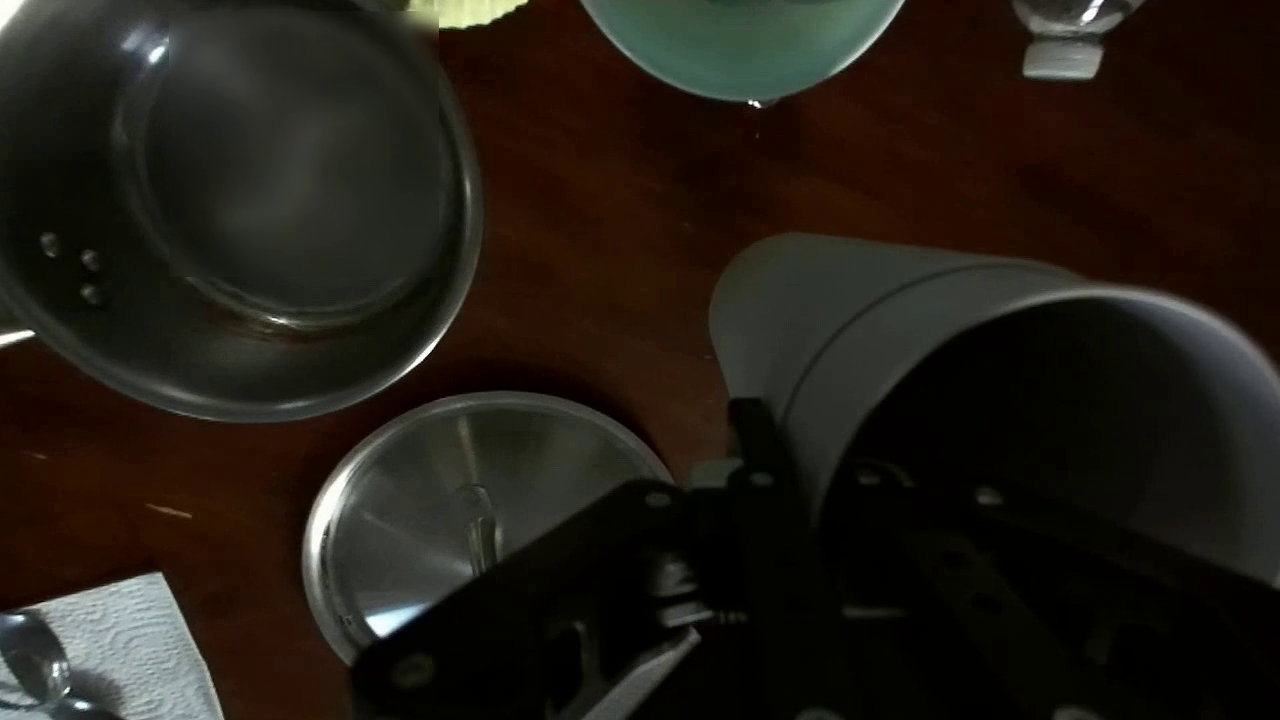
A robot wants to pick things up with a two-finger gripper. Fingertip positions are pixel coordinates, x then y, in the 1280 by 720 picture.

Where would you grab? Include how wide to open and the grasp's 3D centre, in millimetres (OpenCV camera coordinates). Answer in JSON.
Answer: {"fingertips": [[447, 489], [504, 562]], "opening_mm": 51, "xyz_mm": [-84, 81, 366]}

